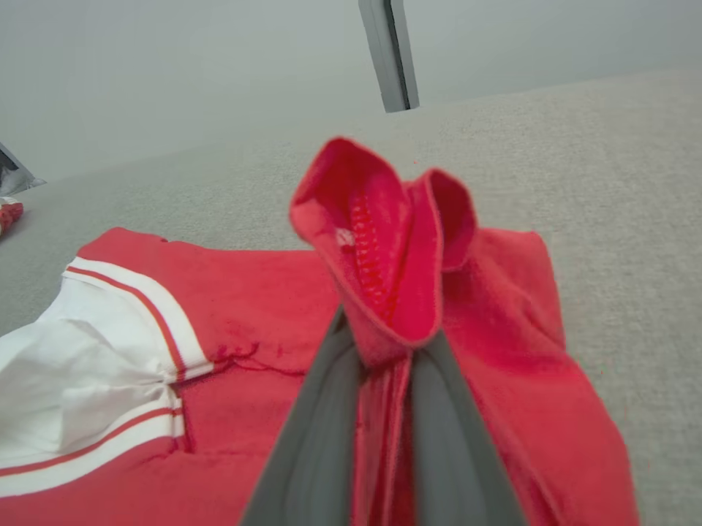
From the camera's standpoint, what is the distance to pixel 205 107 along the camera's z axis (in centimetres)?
71.1

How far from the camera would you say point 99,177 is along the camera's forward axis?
451 millimetres

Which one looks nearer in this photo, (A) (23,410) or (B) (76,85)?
(A) (23,410)

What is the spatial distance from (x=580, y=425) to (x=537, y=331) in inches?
1.29

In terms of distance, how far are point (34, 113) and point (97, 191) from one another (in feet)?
2.129

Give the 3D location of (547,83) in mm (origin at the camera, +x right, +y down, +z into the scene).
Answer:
(311, -287, 529)

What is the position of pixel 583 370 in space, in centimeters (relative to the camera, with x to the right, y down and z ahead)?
(8.8, 4.1, 12.5)

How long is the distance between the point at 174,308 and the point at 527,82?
1.961ft

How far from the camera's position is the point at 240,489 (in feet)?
0.416

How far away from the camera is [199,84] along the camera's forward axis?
0.680 meters

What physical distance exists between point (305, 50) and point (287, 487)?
66.0cm

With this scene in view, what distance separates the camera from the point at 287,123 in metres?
0.694

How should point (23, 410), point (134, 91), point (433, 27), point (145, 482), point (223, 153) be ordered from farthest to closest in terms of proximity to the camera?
point (134, 91), point (433, 27), point (223, 153), point (23, 410), point (145, 482)

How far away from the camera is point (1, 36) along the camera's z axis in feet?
2.288

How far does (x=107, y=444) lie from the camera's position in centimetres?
15.5

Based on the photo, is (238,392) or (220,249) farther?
(220,249)

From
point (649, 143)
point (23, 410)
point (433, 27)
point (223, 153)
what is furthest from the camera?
point (433, 27)

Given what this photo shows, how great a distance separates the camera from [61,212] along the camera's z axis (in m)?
0.393

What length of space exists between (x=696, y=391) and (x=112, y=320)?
25.6 cm

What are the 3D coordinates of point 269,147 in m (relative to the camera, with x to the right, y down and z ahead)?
(-0.080, -0.114, 0.357)

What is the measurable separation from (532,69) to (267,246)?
534 mm

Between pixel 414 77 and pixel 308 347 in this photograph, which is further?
pixel 414 77

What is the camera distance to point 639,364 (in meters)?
0.120
